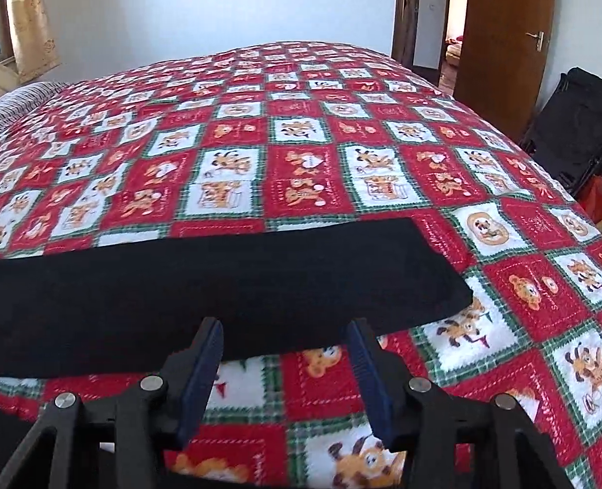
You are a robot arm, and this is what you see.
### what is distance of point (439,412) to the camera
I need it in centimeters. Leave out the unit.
6.2

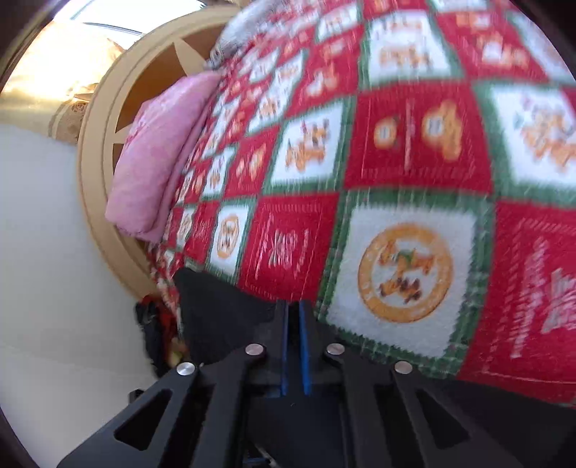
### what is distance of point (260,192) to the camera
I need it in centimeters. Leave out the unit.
20.8

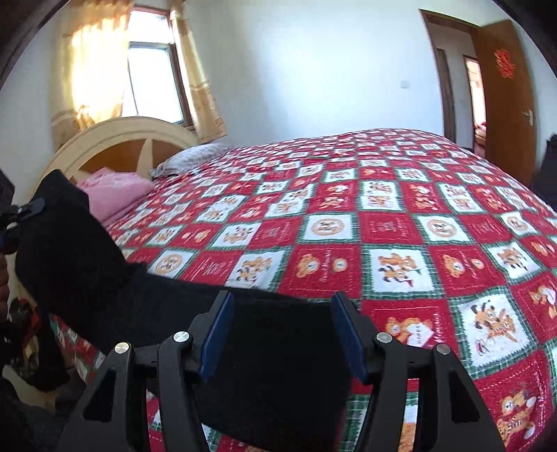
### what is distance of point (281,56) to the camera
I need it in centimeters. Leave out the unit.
166.5

